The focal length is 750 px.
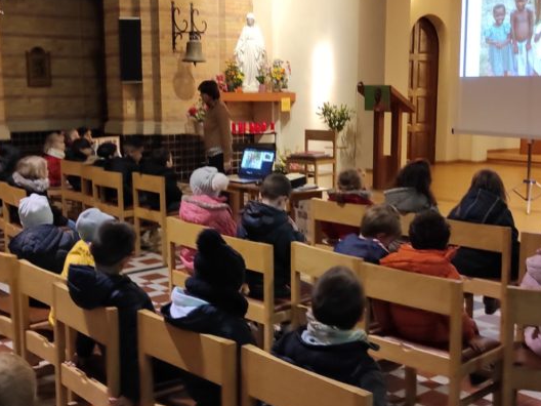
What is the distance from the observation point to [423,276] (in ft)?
9.27

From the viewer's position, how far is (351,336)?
216 cm

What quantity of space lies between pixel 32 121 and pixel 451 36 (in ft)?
21.2

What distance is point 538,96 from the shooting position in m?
7.74

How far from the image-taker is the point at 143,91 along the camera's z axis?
10546 mm

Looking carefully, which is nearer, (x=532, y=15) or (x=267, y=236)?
(x=267, y=236)

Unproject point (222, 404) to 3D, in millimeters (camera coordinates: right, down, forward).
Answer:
(-139, 586, 2176)

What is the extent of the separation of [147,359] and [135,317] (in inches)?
11.1

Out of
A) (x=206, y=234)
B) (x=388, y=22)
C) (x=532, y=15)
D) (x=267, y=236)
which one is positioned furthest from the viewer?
(x=388, y=22)

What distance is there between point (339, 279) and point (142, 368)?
2.58ft

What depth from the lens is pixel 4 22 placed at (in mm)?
10717

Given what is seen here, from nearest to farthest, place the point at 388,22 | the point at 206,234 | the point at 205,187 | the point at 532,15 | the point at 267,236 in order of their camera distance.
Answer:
the point at 206,234 < the point at 267,236 < the point at 205,187 < the point at 532,15 < the point at 388,22

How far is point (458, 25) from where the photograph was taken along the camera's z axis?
38.3 feet

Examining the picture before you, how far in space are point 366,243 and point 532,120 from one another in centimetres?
490

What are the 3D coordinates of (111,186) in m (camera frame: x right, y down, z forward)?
(-1.36, -0.14, 6.38)

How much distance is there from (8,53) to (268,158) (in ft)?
19.3

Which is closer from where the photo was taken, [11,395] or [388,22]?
[11,395]

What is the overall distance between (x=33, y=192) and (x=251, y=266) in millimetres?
2478

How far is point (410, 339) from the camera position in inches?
123

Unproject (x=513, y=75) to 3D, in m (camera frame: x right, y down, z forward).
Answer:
(2.55, -1.34, 7.95)

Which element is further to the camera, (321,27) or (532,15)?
(321,27)

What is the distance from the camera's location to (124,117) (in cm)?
1055

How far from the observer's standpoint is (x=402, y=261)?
10.5 feet
